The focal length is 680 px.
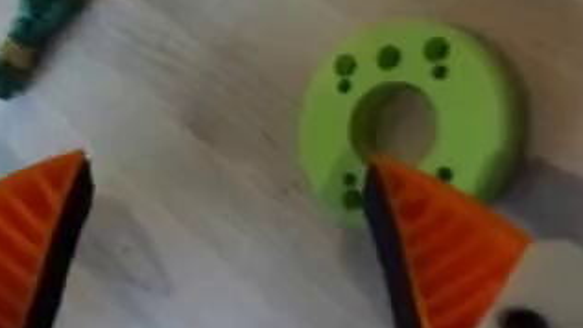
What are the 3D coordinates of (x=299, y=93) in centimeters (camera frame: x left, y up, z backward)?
(-0.3, 3.4, -33.1)

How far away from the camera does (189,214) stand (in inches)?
14.43

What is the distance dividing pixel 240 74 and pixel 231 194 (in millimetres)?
63

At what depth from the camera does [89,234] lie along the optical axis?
0.409 meters

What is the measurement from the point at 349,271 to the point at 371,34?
0.108m

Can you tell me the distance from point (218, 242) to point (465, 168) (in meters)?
0.141

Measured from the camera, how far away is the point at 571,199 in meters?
0.269

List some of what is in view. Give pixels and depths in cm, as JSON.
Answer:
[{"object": "vegetable", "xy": [32, 30], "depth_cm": 41.1}, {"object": "green disc", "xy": [410, 118], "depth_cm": 29.9}]

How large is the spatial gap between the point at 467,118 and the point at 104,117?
227mm

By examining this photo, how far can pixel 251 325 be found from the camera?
344 millimetres

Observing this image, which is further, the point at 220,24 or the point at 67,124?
the point at 67,124

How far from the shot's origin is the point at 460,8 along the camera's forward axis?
0.290 meters

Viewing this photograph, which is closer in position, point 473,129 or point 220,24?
point 473,129

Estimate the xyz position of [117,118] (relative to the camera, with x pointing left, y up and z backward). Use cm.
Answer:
(10.5, 2.7, -39.9)

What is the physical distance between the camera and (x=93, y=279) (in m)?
0.405

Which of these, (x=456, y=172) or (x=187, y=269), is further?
(x=187, y=269)

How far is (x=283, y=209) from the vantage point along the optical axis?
33.5 cm

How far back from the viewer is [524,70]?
0.277m
